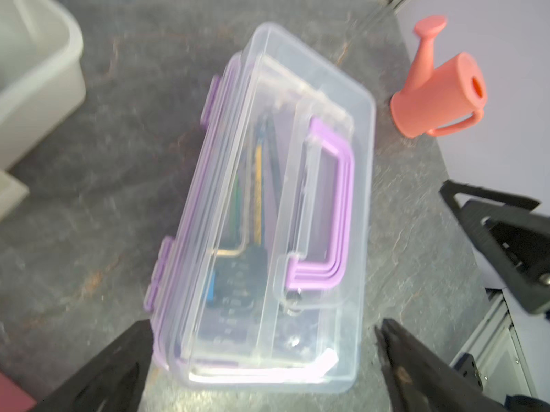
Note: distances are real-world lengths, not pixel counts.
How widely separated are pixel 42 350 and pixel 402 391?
256 millimetres

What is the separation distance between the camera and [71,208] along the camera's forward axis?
0.655ft

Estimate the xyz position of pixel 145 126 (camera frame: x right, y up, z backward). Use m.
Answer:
(-0.142, 0.082, -0.244)

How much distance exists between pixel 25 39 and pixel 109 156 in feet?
0.403

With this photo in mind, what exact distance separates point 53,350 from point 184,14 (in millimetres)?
368

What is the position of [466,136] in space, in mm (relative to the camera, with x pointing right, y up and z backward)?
(439, 151, -563)

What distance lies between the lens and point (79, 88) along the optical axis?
19.6cm

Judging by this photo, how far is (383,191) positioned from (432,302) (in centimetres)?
21.7

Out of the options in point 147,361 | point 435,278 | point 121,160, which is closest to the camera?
point 147,361

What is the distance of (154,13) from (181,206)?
22.5cm

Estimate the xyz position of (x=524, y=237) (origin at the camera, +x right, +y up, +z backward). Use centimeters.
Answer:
(17.4, -2.1, -17.6)

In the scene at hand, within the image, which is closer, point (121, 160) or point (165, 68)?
point (121, 160)

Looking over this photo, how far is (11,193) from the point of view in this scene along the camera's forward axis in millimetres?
134

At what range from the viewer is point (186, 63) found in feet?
0.917

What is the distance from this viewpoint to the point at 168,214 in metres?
0.241

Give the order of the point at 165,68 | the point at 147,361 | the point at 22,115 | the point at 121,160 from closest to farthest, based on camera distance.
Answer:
the point at 147,361 < the point at 22,115 < the point at 121,160 < the point at 165,68

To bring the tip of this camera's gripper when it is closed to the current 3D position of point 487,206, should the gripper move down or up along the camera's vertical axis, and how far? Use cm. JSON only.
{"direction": "up", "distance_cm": 4.9}

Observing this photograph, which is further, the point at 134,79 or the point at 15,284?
the point at 134,79

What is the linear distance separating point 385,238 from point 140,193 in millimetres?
385

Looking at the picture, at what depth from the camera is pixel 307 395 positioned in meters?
0.293

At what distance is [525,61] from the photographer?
0.478 m

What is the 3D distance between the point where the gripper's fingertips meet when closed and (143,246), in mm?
181

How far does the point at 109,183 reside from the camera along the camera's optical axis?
0.714 feet

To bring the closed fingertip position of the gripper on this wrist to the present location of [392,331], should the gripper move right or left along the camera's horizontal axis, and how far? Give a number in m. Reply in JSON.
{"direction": "right", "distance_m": 0.050}

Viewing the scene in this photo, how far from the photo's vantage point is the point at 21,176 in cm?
18.5

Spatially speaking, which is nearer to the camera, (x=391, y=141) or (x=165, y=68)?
(x=165, y=68)

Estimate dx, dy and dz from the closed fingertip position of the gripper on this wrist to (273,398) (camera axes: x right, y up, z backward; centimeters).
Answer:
(0.4, -15.9, -17.4)
